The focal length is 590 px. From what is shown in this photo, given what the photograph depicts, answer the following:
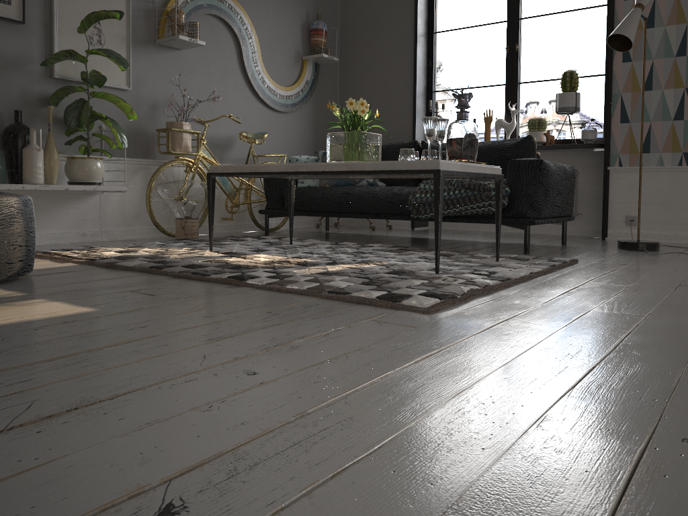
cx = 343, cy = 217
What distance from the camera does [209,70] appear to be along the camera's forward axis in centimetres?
498

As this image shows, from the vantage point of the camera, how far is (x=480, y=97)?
38.0 m

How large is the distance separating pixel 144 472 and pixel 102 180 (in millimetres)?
3784

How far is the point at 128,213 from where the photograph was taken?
173 inches

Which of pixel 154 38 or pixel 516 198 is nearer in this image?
pixel 516 198

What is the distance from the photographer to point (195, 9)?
15.7 feet

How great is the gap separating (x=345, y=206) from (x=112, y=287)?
7.53 ft

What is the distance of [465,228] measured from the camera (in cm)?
591

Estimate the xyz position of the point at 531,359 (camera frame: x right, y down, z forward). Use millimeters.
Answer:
(416, 315, 1316)

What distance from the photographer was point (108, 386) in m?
1.10

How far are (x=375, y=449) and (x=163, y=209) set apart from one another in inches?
160

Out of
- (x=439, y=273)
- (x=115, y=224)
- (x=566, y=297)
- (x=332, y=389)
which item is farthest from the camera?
(x=115, y=224)

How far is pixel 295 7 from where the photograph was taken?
583 cm

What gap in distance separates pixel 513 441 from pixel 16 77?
3.84 m

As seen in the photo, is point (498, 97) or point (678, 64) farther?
point (498, 97)

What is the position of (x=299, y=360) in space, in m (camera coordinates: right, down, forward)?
(-0.10, 0.31, 1.28)

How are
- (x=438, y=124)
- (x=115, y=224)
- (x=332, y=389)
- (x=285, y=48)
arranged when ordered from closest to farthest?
(x=332, y=389) < (x=438, y=124) < (x=115, y=224) < (x=285, y=48)

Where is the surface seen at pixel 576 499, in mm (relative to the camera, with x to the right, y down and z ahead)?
(278, 338, 711)

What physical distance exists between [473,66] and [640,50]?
35.1 m

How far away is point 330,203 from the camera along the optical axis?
4.40 meters

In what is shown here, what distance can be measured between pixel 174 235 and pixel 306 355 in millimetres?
3369

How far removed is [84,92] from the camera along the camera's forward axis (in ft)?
12.8

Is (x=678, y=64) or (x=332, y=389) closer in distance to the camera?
(x=332, y=389)
